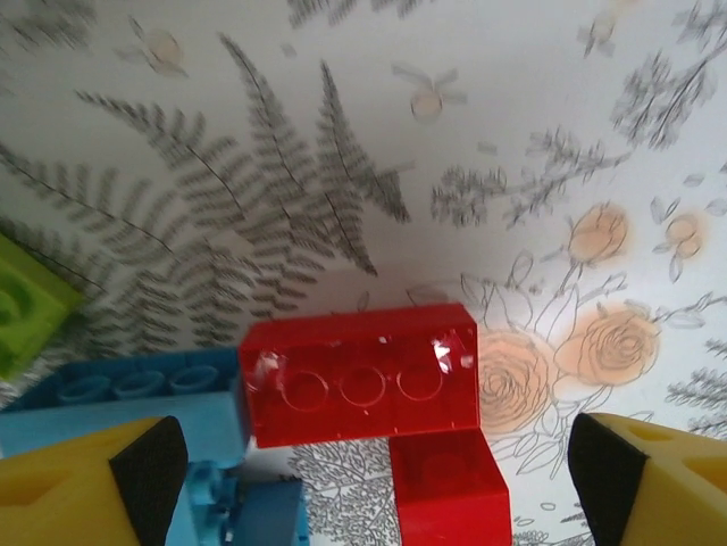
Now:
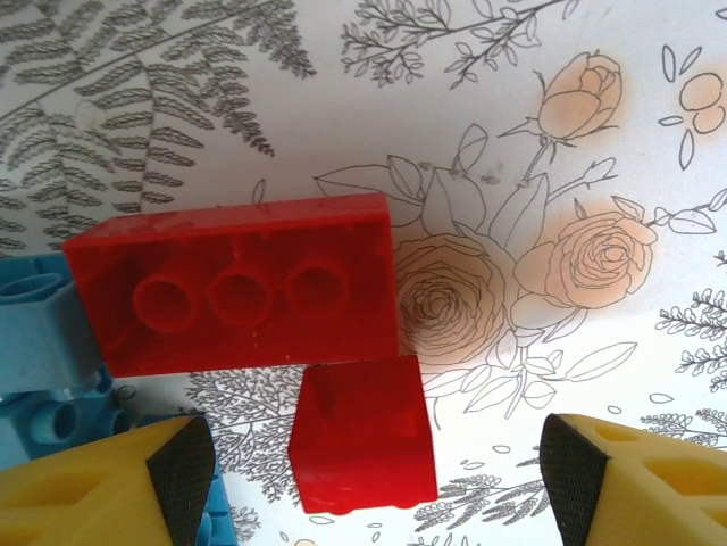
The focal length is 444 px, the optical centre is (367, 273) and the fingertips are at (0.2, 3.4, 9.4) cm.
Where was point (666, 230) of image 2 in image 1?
[666, 325]
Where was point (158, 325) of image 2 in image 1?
[299, 407]
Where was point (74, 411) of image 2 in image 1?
[214, 478]
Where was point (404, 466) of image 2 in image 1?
[487, 515]
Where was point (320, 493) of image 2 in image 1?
[421, 541]
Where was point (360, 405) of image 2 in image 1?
[444, 467]
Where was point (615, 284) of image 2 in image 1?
[631, 366]
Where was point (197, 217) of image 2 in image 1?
[333, 325]
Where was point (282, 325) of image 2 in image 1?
[391, 405]
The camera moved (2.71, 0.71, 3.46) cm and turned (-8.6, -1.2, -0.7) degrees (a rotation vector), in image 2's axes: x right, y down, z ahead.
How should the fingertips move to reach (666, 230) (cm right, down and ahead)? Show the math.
Same point in image 1: (666, 325)
Lens distortion: small
With the camera's turn undone = (666, 325) rotated by (8.6, 1.2, 0.7) degrees = (677, 262)
Parallax in y = 262 - 230 = 32 px
Pixels from centre = 262 - 273 = -11 px
Depth = (focal length * move down - pixels from centre * move ahead) / parallax = (444 * 0.71 - (-11) * 3.46) / 32 = (315.24 - (-38.06)) / 32 = 353.3 / 32 = 11.0 cm
Right of the camera = (x - centre x) * depth / focal length = (666 - 367) * 11.0 / 444 = 7.4 cm
Down from the camera = (y - centre y) * depth / focal length = (230 - 273) * 11.0 / 444 = -1.1 cm
From the fingertips = (right, down, depth) - fingertips = (7.4, -1.1, 11.0) - (0.2, 3.4, 9.4) = (7.2, -4.5, 1.6) cm
Between the fingers? no
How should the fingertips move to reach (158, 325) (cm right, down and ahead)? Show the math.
Same point in image 1: (299, 407)
Lens distortion: small
With the camera's turn undone = (299, 407) rotated by (8.6, 1.2, 0.7) degrees = (309, 336)
Parallax in x = 309 - 158 = 151 px
Pixels from centre = 309 - 367 = -58 px
Depth = (focal length * move right - pixels from centre * move ahead) / parallax = (444 * 2.71 - (-58) * 3.46) / 151 = (1203.24 - (-200.68)) / 151 = 1403.92 / 151 = 9.3 cm
Right of the camera = (x - centre x) * depth / focal length = (158 - 367) * 9.3 / 444 = -4.4 cm
Down from the camera = (y - centre y) * depth / focal length = (325 - 273) * 9.3 / 444 = 1.1 cm
From the fingertips = (right, down, depth) - fingertips = (-4.4, 1.1, 9.3) - (0.2, 3.4, 9.4) = (-4.6, -2.3, -0.1) cm
Between the fingers? no
